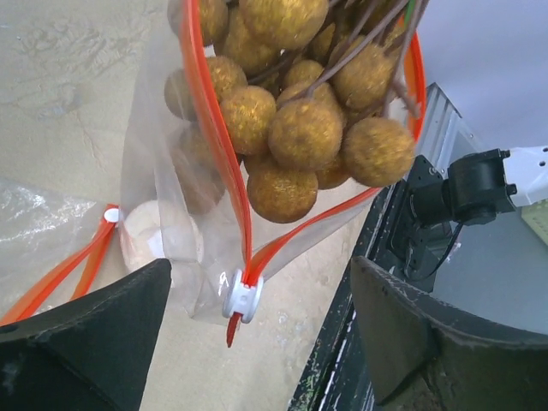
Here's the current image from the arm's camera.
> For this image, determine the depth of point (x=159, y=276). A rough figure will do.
0.13 m
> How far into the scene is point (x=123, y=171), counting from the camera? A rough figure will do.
0.31 m
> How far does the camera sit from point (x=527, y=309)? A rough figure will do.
0.66 m
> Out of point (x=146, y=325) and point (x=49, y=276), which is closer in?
Point (x=146, y=325)
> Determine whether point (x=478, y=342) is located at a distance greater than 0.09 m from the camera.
Nope
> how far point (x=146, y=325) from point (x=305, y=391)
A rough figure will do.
0.30 m
